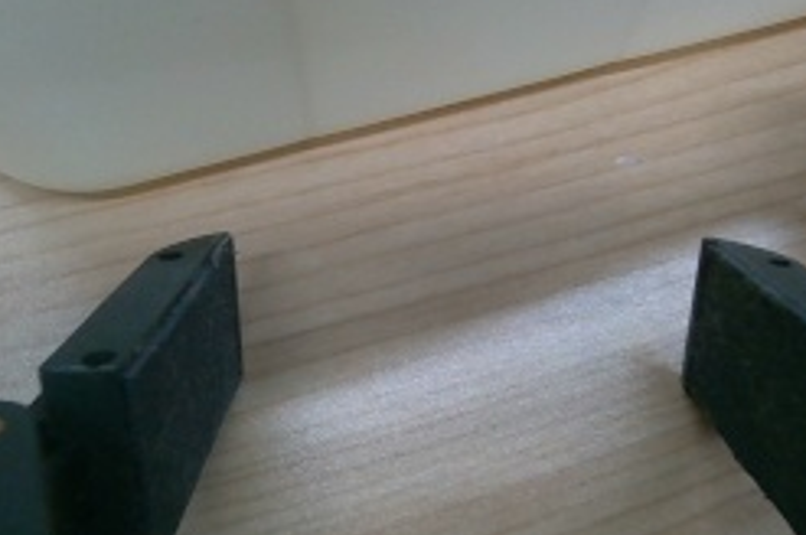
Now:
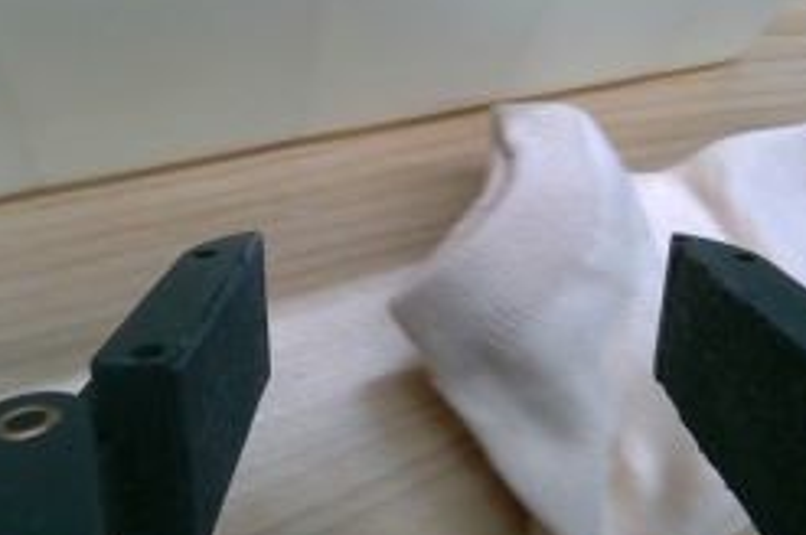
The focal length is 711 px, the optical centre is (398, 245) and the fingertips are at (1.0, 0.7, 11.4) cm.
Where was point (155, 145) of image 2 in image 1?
[448, 80]
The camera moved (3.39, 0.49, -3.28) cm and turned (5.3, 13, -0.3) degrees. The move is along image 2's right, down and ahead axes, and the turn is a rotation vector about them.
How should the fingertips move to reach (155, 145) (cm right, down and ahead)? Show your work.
In image 1: (448, 80)
Lens distortion: small
With the camera's turn undone = (448, 80) rotated by (-5.3, -13, 0.3) degrees = (287, 147)
Disparity in x = 287 − 155 = 132 px
Pixels from centre = 287 − 398 = -111 px
Depth = (focal length × move right − pixels from centre × move ahead) / disparity = (711 × 3.39 − (-111) × (-3.28)) / 132 = (2410.29 − 364.08) / 132 = 2046.21 / 132 = 15.5 cm
Right of the camera = (x − centre x) × depth / focal length = (155 − 398) × 15.5 / 711 = -5.3 cm
Down from the camera = (y − centre y) × depth / focal length = (145 − 245) × 15.5 / 711 = -2.2 cm
Offset = (right, down, depth) − fingertips = (-5.3, -2.2, 15.5) − (1.0, 0.7, 11.4) = (-6.3, -2.9, 4.1) cm
Between the fingers? no
